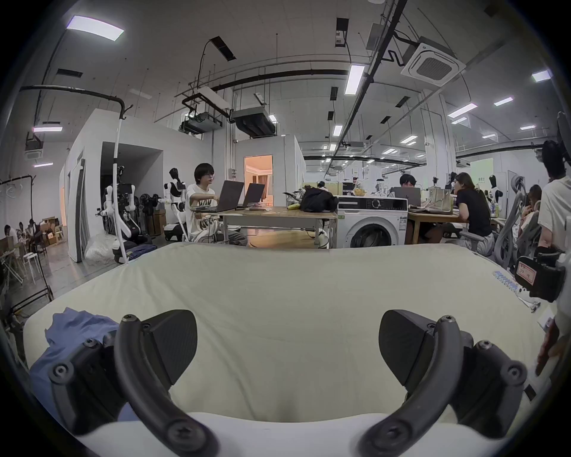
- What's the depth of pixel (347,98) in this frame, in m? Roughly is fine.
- About 5.36 m from the camera.
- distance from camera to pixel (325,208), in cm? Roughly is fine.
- Roughly 116 cm.
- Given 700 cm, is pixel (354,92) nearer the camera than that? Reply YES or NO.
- YES
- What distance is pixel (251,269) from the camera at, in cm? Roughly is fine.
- Somewhere near 64 cm.
